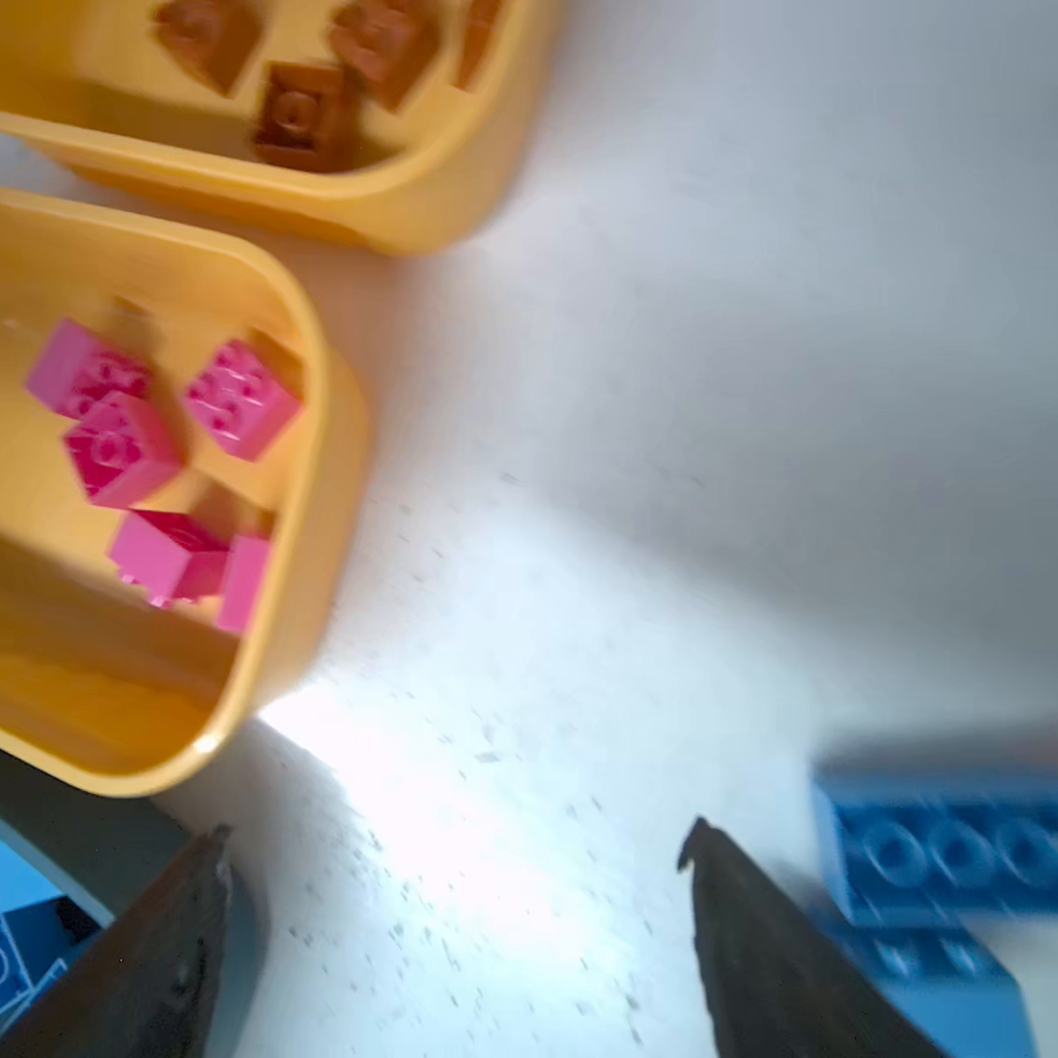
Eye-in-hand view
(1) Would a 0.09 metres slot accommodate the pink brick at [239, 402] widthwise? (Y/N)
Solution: Y
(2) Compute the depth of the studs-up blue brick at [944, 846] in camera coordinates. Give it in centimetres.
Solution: Maybe 16.6 centimetres.
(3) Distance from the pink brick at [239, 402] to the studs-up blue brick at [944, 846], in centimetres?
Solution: About 26.1 centimetres apart.
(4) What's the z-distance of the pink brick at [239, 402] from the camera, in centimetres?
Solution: 22.6 centimetres or so.
